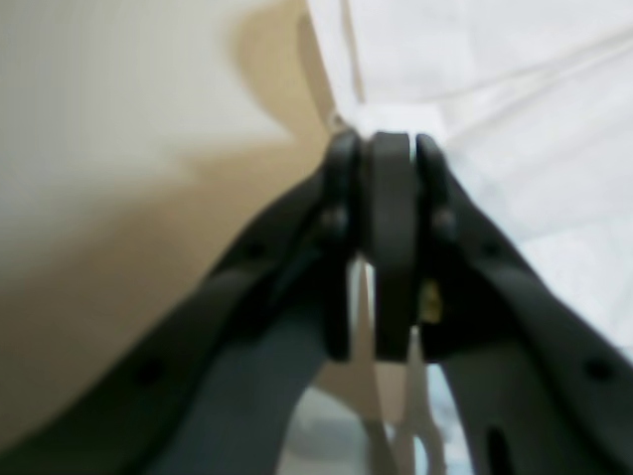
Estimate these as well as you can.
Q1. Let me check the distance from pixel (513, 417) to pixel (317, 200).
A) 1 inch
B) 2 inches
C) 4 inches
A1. B)

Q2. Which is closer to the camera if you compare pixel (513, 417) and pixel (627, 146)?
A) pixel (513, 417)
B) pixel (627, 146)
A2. A)

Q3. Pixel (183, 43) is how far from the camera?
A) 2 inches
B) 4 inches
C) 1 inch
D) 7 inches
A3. D)

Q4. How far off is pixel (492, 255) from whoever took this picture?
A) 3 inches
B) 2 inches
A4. A)

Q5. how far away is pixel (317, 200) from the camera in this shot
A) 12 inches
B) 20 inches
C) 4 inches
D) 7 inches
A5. C)

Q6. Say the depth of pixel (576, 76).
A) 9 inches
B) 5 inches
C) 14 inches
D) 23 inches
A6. B)

